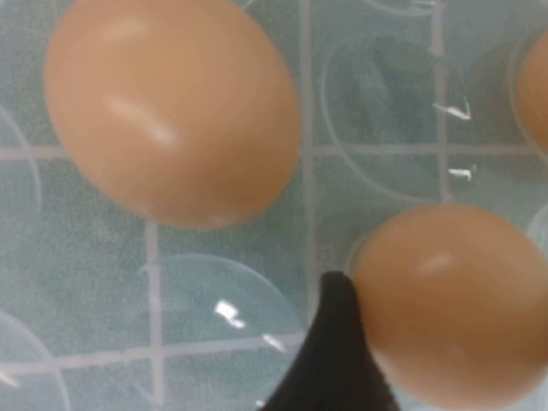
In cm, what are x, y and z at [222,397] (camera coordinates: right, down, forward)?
(-1.3, 4.7, 12.9)

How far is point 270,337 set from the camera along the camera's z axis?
0.133m

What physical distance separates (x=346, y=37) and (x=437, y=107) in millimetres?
32

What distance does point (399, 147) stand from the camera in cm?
14.4

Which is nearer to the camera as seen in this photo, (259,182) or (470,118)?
(259,182)

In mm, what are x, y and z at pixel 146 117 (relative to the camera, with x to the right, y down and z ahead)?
(-22, -15, 90)

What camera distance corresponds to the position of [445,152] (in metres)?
0.147

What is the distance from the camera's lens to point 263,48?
0.103 m

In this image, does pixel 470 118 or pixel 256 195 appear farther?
pixel 470 118

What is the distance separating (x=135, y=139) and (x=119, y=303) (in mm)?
49

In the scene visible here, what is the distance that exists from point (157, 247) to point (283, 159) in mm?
43

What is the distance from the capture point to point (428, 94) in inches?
5.78

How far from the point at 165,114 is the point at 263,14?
5.7 centimetres

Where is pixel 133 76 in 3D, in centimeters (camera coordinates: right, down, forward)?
(-2.4, -2.2, 9.0)

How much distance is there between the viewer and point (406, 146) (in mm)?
144

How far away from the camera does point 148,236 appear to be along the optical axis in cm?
12.7

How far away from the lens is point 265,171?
101 mm

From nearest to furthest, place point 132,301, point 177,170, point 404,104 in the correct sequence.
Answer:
1. point 177,170
2. point 132,301
3. point 404,104

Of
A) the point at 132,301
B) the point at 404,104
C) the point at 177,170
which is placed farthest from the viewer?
the point at 404,104

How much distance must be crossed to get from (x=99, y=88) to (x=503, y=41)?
117 mm

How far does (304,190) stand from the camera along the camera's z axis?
0.448 feet

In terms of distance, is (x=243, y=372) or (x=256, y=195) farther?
(x=243, y=372)

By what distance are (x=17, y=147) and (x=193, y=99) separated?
0.161ft
